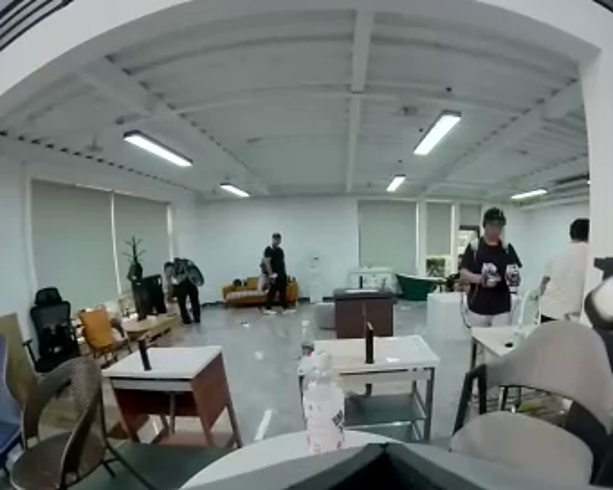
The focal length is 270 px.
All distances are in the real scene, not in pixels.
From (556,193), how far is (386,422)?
5.564 meters

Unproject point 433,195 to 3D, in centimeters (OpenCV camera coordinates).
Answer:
(245.6, -108.2, 511.6)

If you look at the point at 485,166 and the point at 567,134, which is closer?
the point at 567,134

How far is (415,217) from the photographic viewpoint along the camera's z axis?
5.272m

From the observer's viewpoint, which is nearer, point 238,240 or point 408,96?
point 408,96

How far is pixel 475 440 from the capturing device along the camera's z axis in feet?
1.918

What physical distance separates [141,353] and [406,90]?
306.8cm

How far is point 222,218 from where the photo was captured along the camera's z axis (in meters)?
6.151

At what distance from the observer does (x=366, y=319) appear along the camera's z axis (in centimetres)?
336.6

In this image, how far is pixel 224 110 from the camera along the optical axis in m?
3.228

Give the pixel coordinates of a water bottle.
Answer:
(321, 402)

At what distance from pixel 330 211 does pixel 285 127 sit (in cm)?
230.6

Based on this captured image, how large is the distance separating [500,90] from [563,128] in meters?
1.251

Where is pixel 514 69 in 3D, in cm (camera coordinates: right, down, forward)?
(165.6, -168.3, 184.4)

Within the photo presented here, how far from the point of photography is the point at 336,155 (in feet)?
15.450

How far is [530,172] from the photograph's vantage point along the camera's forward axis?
13.500 ft

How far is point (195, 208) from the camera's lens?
625.4 cm

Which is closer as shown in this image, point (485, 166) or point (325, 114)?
point (325, 114)
